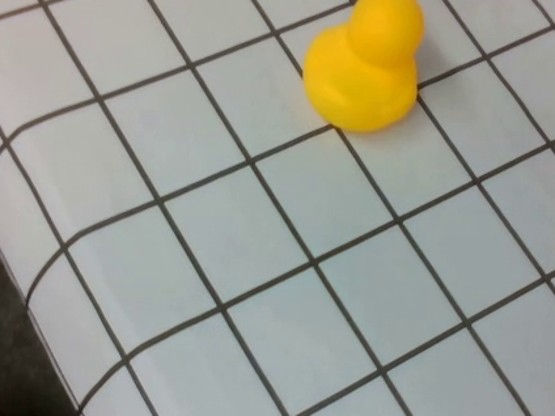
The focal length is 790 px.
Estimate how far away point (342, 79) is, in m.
0.307
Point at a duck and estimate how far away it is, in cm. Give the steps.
Position in the image: (365, 62)
Edges: (306, 53), (415, 63)
Span in the image = √((415 - 306)² + (63 - 53)²) = 109 px
Actual span ≈ 4.5 cm
Depth = focal length × actual span / span in the image = 790 × 4.5 / 109 = 32.6 cm
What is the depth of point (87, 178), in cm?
29.9
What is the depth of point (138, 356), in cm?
27.4
